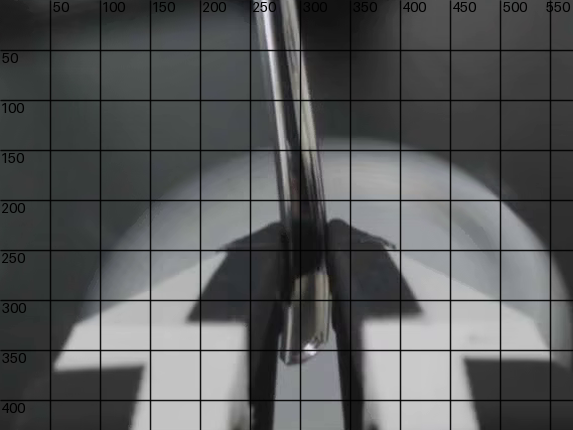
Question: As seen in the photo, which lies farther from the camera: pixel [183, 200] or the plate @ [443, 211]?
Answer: pixel [183, 200]

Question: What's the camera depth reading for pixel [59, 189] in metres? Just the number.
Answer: 0.474

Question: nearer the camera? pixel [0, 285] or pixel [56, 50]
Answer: pixel [0, 285]

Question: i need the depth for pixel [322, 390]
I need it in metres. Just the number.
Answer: 0.336

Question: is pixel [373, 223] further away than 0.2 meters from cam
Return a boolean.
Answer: true

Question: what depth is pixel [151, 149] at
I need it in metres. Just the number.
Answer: 0.485

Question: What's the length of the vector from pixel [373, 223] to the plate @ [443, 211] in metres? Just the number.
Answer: 0.043

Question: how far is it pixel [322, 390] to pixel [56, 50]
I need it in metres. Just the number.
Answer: 0.424

